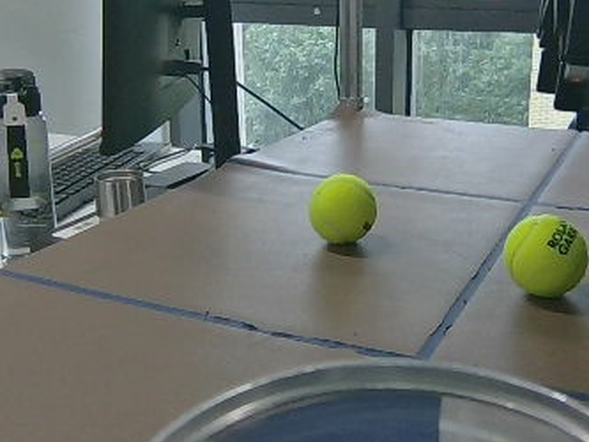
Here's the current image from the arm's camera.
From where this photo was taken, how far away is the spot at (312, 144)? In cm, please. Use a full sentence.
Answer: The camera depth at the spot at (312, 144) is 120.6 centimeters.
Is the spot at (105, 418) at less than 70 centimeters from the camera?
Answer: yep
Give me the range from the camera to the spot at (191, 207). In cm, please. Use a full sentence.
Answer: Relative to the camera, the spot at (191, 207) sits at a depth of 92.1 centimeters.
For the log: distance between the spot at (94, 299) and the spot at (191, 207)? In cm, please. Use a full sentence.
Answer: The direct distance between the spot at (94, 299) and the spot at (191, 207) works out to 24.6 centimeters.
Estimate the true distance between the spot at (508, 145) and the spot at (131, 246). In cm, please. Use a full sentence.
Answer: The spot at (131, 246) lies at a distance from the spot at (508, 145) of about 61.0 centimeters.
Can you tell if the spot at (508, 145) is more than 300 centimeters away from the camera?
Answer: nope
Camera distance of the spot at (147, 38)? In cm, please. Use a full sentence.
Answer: The estimated depth of the spot at (147, 38) from the camera is 110.3 centimeters.
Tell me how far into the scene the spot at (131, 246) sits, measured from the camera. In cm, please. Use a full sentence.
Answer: The estimated depth of the spot at (131, 246) from the camera is 80.9 centimeters.
